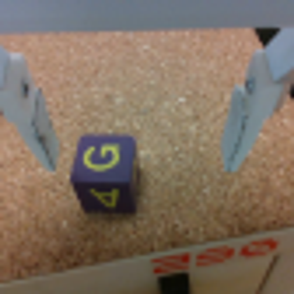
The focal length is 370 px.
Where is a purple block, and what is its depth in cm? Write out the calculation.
Position in the image: (103, 173)
Edge pixels: (103, 138), (103, 211)
Span in pixels = 211 - 138 = 73 px
True span: about 4.4 cm
Depth = focal length * true span / span in pixels = 370 * 4.4 / 73 = 22.3 cm
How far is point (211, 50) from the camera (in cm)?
31.9
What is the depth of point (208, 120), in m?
0.271
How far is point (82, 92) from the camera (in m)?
0.301
